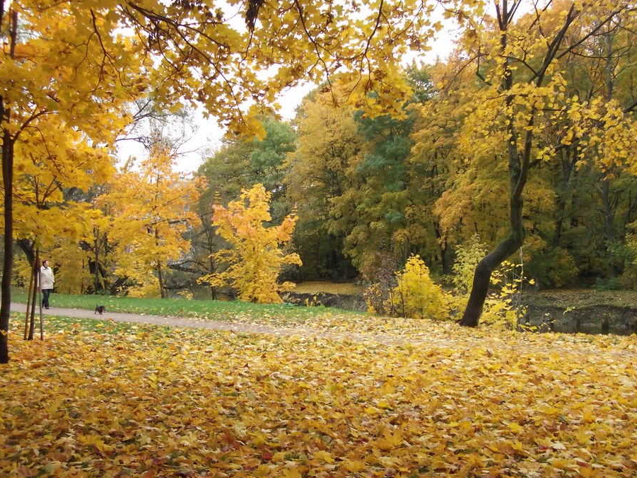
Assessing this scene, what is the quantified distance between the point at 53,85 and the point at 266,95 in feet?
7.19

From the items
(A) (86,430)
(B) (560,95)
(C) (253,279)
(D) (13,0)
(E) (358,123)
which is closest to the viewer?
(A) (86,430)

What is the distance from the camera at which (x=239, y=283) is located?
17.7m

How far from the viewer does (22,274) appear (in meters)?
20.1

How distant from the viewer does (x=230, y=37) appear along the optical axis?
4.34m

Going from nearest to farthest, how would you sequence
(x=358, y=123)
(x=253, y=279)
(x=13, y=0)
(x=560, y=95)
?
(x=13, y=0) → (x=560, y=95) → (x=253, y=279) → (x=358, y=123)

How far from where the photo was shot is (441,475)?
109 inches

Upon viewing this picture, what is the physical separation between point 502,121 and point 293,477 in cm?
972

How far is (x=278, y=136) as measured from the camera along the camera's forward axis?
106 ft

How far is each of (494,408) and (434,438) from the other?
3.13 ft

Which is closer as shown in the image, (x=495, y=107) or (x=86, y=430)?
(x=86, y=430)

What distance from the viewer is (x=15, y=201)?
19.8ft

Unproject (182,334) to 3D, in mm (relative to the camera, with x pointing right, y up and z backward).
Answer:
(-2456, -1727, -8377)

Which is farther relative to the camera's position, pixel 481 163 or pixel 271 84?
pixel 481 163

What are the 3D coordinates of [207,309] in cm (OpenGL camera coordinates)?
(-289, -184, -1214)

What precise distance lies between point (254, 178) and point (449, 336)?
24.3m

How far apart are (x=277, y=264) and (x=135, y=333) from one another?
9324 millimetres

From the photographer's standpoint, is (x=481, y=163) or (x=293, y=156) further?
(x=293, y=156)

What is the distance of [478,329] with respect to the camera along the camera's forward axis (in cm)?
989

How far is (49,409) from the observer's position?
3.99 metres

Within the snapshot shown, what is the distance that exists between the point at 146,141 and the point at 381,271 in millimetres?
11409

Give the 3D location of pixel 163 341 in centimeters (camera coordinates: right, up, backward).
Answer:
(-257, -170, -773)

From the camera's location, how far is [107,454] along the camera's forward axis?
3128 mm
